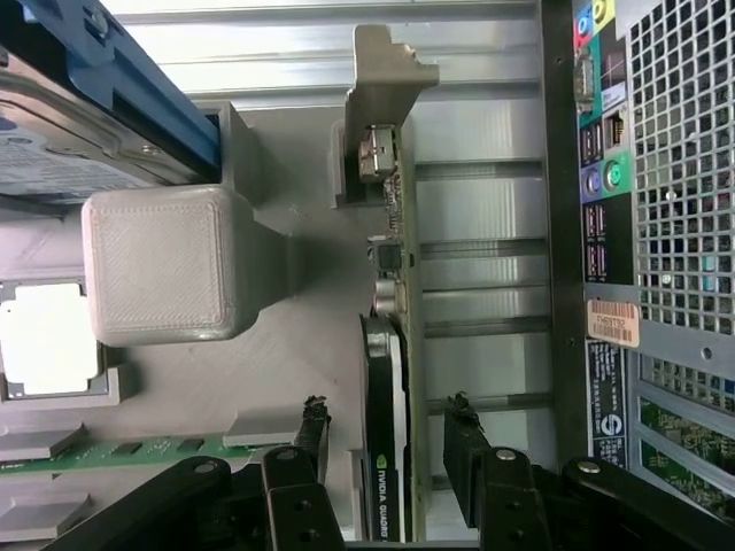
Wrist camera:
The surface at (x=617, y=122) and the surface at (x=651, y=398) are 0.120 meters apart.
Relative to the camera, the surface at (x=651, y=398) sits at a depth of 0.198 meters.
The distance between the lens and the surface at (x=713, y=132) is 0.135 meters.
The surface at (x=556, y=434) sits 0.222 meters from the camera.
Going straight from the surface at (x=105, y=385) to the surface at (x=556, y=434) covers 0.217 meters.
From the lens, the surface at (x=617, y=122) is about 0.181 meters away.
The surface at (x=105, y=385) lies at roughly 0.207 meters from the camera.
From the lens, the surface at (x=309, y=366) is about 0.223 meters away.
